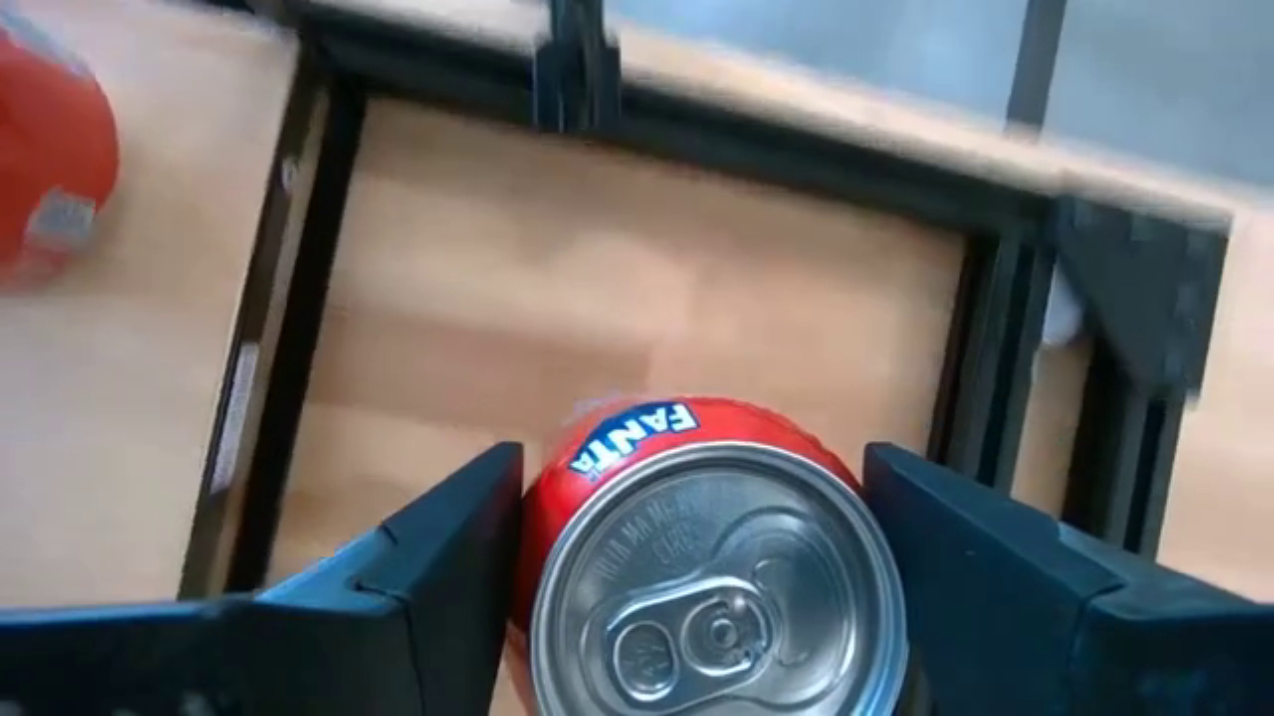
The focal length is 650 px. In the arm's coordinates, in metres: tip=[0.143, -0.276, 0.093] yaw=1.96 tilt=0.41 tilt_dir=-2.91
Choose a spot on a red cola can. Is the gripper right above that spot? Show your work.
Red cola can: at (709, 587)
Where the gripper would land: (712, 470)
Offset right in the image ≈ -0.003 m
Offset up in the image ≈ -0.014 m
Image right, in the arm's axes = (cos(yaw), sin(yaw)) = (cos(1.96), sin(1.96)) = (-0.379, 0.925)
Image up, in the arm's axes = (-sin(yaw), cos(yaw)) = (-0.925, -0.379)
Move = offset right × image right + offset up × image up = -0.003 × (-0.379, 0.925) + (-0.014) × (-0.925, -0.379) = (0.014, 0.003) m
New position = tip + move = (0.143, -0.276) + (0.014, 0.003) = (0.157, -0.273) m
Distance to move = √(0.014² + 0.003²) = 0.014 m
Lined up (within 0.02 m)? 0.014 < 0.02, so yes
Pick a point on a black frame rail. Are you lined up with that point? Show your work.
Black frame rail: at (1139, 259)
Where the gripper would land: (712, 470)
Offset right in the image ≈ 0.158 m
Offset up in the image ≈ 0.057 m
Image right, in the arm's axes = (cos(yaw), sin(yaw)) = (cos(1.96), sin(1.96)) = (-0.379, 0.925)
Image up, in the arm's axes = (-sin(yaw), cos(yaw)) = (-0.925, -0.379)
Move = offset right × image right + offset up × image up = 0.158 × (-0.379, 0.925) + 0.057 × (-0.925, -0.379) = (-0.113, 0.125) m
New position = tip + move = (0.143, -0.276) + (-0.113, 0.125) = (0.030, -0.151) m
Distance to move = √((-0.113)² + 0.125²) = 0.169 m
Lined up (within 0.02 m)? 0.169 ≥ 0.02, so no
